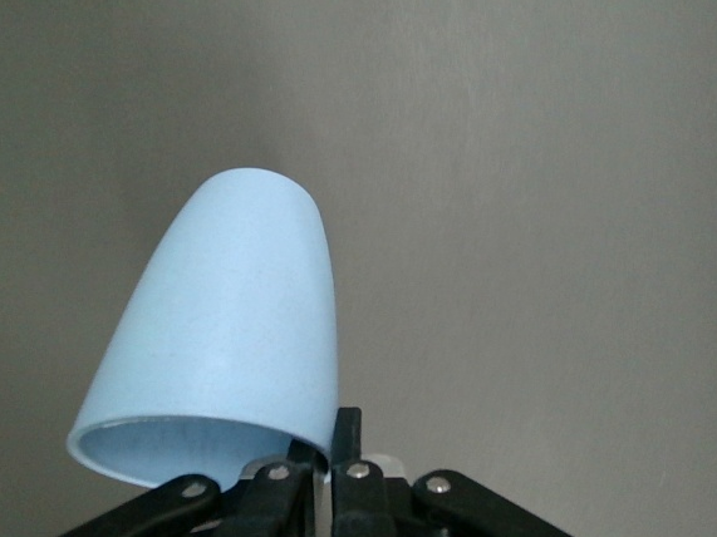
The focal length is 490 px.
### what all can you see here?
a light blue cup held by a black gripper with metal screws, in front of a plain greyish surface.

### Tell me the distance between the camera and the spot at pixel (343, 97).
The depth is 29.7 centimeters.

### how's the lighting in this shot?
dim and a bit uneven

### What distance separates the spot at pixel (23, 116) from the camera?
30.2 centimeters.

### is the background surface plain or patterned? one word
plain

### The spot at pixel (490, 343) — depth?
Somewhere near 28.9 centimeters.

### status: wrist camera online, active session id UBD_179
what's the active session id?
it's UBD_179

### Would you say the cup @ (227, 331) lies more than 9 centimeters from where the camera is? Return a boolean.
true

